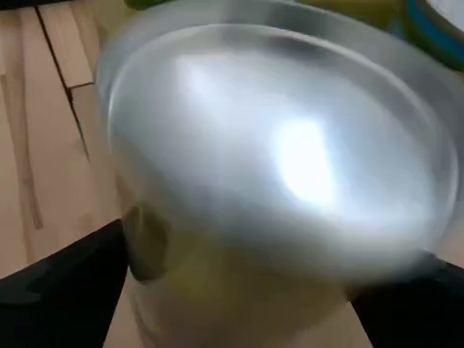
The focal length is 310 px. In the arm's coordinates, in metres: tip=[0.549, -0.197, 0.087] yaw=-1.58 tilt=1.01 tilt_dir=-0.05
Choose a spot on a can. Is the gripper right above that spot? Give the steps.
Can: at (285, 174)
Where the gripper would land: (234, 228)
Error right in the image ≈ 0.008 m
Error up in the image ≈ -0.003 m
Image right, in the arm's axes = (cos(yaw), sin(yaw)) = (cos(-1.58), sin(-1.58)) = (-0.009, -1.000)
Image up, in the arm's axes = (-sin(yaw), cos(yaw)) = (1.000, -0.009)
Move = error right × image right + error up × image up = 0.008 × (-0.009, -1.000) + (-0.003) × (1.000, -0.009) = (-0.003, -0.008) m
Target = tip + move = (0.549, -0.197) + (-0.003, -0.008) = (0.546, -0.205) m
Distance to move = √((-0.003)² + (-0.008)²) = 0.009 m
Lined up (within 0.02 m)? 0.009 < 0.02, so yes
